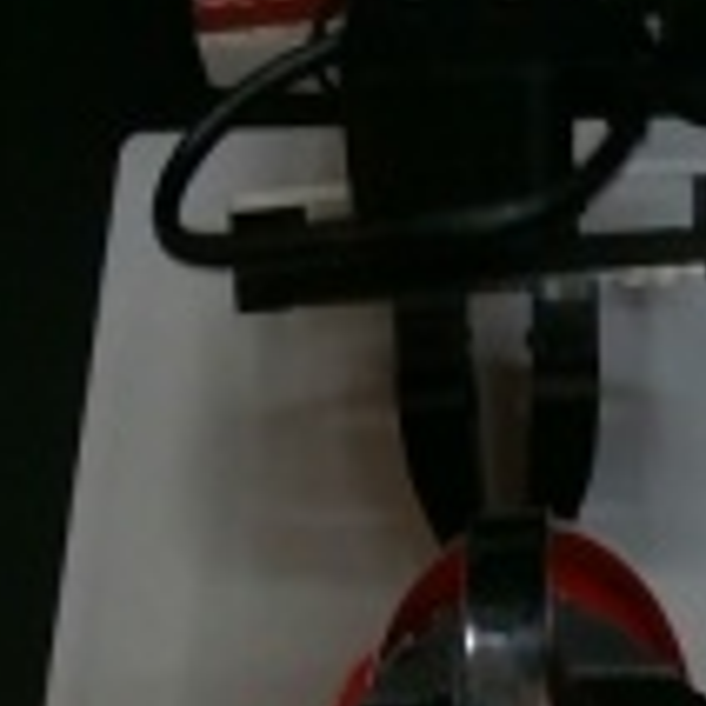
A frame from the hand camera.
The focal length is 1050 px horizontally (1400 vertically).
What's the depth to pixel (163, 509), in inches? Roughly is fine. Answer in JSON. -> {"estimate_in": 14}
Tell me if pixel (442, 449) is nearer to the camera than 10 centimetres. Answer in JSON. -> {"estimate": false}
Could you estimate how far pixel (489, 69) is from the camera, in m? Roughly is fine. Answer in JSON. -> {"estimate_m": 0.25}
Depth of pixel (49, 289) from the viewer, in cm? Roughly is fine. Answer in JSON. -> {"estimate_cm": 41}
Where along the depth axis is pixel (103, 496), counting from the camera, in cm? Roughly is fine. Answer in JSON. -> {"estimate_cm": 37}
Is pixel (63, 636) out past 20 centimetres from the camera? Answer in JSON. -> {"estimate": true}
